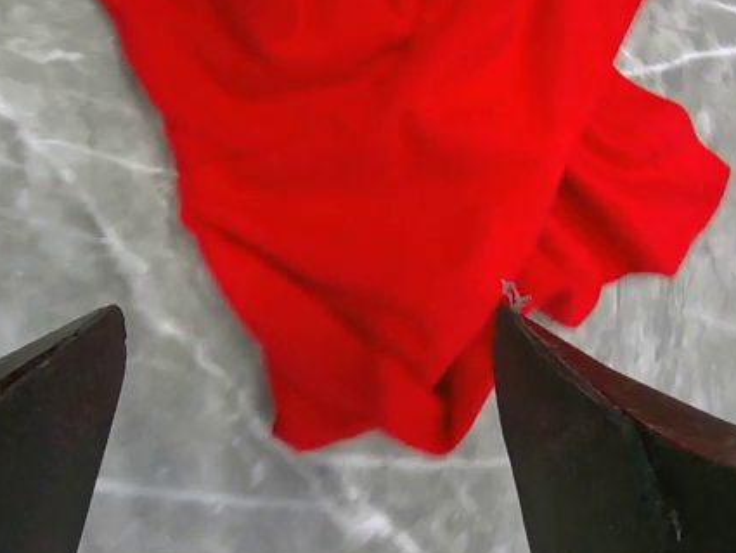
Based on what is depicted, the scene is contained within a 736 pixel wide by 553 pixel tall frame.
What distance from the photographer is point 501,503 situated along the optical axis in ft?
0.972

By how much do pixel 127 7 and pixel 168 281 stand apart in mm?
84

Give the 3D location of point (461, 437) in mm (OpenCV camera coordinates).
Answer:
(32, 55, 238)

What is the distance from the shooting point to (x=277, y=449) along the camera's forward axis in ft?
0.816

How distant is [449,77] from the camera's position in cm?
18.8

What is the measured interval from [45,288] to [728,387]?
29.9 centimetres

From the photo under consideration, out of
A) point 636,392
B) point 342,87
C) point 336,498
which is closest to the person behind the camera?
point 636,392

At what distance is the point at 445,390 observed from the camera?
23.6 cm

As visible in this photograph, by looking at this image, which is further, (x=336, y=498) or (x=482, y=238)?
(x=336, y=498)

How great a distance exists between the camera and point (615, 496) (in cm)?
8.8

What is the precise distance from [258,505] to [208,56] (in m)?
0.160

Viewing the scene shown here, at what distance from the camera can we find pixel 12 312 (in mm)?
201

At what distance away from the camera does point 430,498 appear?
0.921 ft

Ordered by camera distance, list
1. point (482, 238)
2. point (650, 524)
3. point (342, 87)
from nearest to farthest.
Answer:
1. point (650, 524)
2. point (342, 87)
3. point (482, 238)

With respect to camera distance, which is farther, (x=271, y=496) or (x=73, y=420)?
(x=271, y=496)

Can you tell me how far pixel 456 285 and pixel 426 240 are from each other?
18 millimetres

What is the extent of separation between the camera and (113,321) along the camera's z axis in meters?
0.141

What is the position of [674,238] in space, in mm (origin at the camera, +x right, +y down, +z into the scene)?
(115, -15, 262)

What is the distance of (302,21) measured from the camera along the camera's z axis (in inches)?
6.82

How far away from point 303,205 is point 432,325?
5.6cm

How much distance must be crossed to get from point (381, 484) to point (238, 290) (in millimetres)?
112

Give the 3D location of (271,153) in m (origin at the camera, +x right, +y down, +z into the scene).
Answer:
(-0.028, -0.035, 0.191)

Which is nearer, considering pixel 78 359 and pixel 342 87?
pixel 78 359
